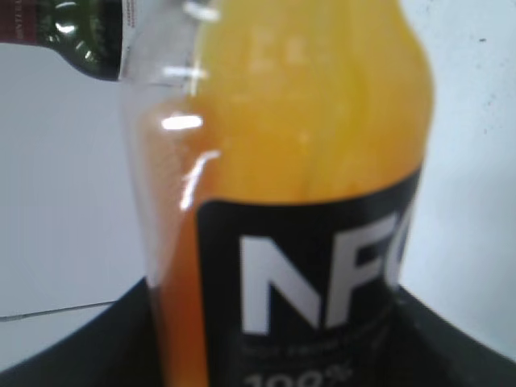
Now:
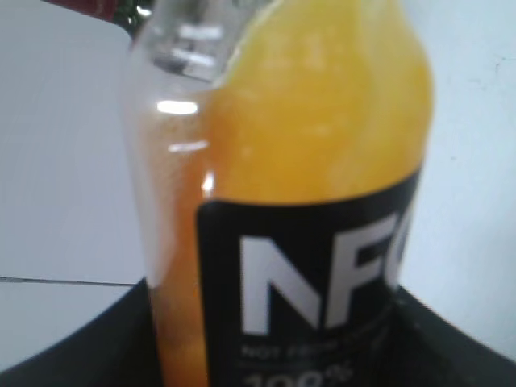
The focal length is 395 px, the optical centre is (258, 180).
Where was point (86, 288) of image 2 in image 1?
[87, 312]
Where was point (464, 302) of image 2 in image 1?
[436, 251]
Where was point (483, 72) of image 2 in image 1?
[415, 21]
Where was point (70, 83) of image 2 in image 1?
[29, 114]
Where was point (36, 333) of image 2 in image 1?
hidden
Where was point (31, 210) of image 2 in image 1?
[16, 247]
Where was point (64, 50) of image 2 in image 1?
[16, 82]
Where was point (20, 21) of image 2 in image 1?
out of view
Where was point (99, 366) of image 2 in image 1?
on the gripper
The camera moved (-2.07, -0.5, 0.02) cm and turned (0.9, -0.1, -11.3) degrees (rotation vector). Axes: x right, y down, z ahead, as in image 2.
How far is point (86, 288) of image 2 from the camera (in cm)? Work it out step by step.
Match in image 1: (87, 312)
Lens distortion: small
Corrected for the turn = (87, 312) rotated by (-0.9, 0.1, 11.3) degrees = (64, 283)
Parallax in x = 64 - 86 = -22 px
Pixels from centre = 64 - 258 = -194 px
Depth = (focal length * move right - pixels from centre * move ahead) / parallax = (395 * (-2.07) - (-194) * 0.02) / (-22) = (-817.65 - (-3.88)) / (-22) = -813.77 / (-22) = 37.0 cm
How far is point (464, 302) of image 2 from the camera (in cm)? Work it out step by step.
Match in image 1: (436, 251)
Lens distortion: small
Corrected for the turn = (436, 251) rotated by (-0.9, 0.1, 11.3) degrees = (419, 291)
Parallax in x = 419 - 464 = -45 px
Pixels from centre = 419 - 258 = 161 px
Depth = (focal length * move right - pixels from centre * move ahead) / parallax = (395 * (-2.07) - 161 * 0.02) / (-45) = (-817.65 - 3.22) / (-45) = -820.87 / (-45) = 18.2 cm
